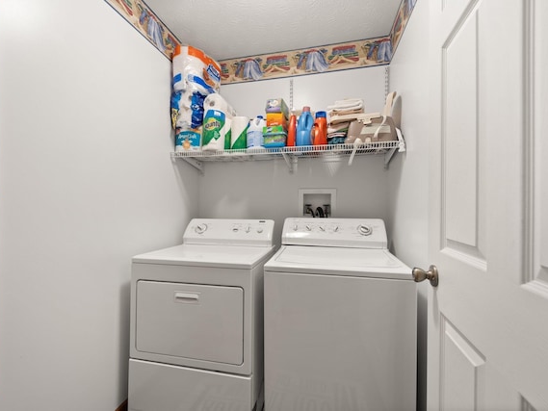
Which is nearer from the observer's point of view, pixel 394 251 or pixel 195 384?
pixel 195 384

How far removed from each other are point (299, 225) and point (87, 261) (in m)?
1.30

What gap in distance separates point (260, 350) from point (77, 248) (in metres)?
1.05

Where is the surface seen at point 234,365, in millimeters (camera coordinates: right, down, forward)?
(-199, 798, 1251)

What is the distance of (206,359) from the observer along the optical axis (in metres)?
1.28

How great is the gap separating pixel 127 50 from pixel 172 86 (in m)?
0.44

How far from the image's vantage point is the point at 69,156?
113 centimetres

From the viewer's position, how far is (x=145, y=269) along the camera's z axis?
1367mm

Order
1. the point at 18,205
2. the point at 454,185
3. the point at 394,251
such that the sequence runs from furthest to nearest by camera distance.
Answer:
1. the point at 394,251
2. the point at 18,205
3. the point at 454,185

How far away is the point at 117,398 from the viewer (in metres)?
1.39

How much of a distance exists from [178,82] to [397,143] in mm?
1574

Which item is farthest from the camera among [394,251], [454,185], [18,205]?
[394,251]

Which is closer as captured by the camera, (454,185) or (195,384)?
(454,185)

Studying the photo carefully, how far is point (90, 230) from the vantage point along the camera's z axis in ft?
4.04

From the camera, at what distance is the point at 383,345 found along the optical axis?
1.15m

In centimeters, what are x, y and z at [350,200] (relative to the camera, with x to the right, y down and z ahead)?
(61, -4, 206)

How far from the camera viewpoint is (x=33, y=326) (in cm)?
99

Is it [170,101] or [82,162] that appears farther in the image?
[170,101]

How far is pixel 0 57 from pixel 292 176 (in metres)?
1.72

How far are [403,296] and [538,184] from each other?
2.75 ft

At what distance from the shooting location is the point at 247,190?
2.22 metres

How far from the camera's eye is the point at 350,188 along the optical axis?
206cm

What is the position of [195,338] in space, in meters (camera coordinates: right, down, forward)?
(-0.41, 0.69, 1.29)
